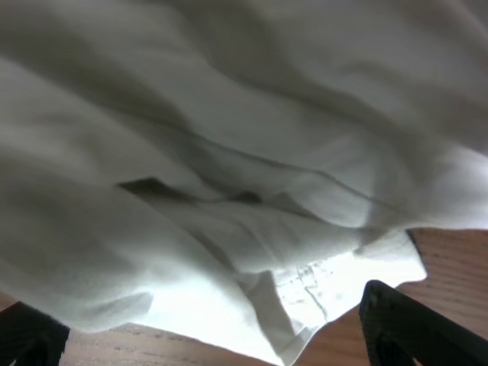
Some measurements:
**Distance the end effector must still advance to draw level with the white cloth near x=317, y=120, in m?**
To be level with the white cloth near x=317, y=120, the gripper must still advance 0.014 meters.

